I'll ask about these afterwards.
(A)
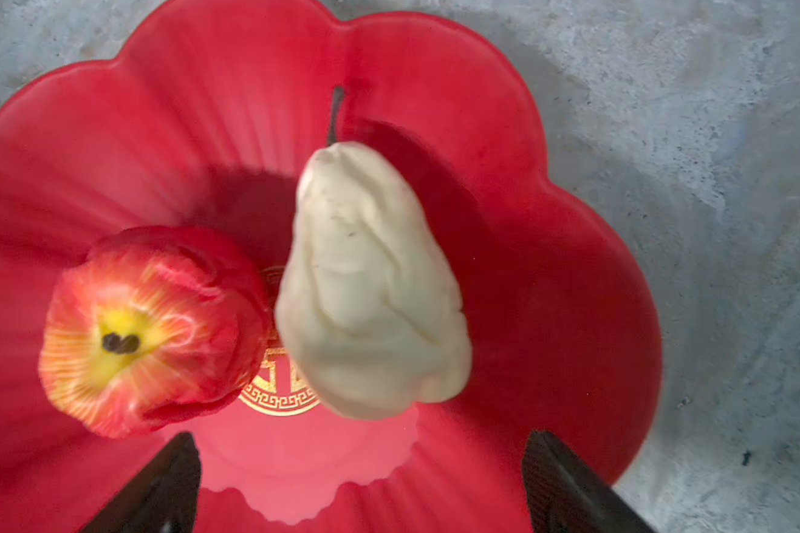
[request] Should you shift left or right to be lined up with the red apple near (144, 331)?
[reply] Left
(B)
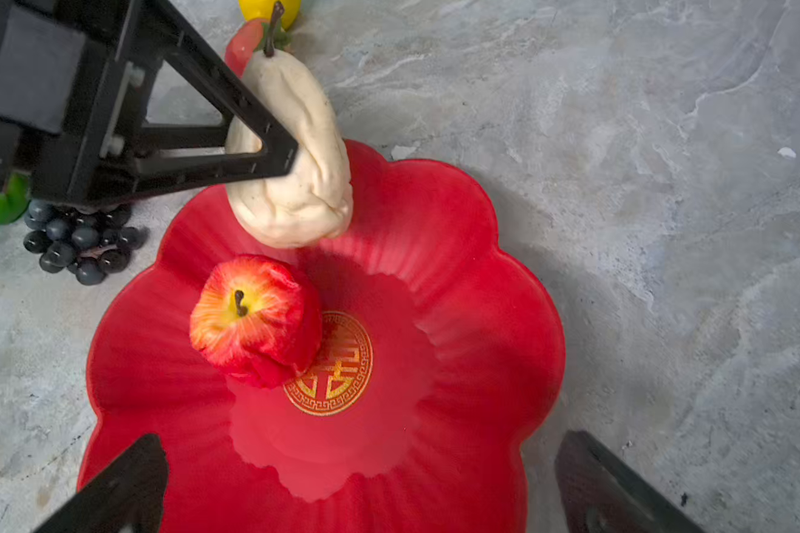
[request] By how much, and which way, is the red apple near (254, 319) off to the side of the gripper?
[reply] 0.053 m left
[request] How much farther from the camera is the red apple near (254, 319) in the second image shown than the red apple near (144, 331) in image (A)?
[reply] 0.089 m
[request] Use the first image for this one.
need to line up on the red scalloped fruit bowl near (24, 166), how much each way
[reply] 0.131 m left and 0.034 m up
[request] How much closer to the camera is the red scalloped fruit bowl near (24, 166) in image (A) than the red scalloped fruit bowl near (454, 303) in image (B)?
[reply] 0.081 m
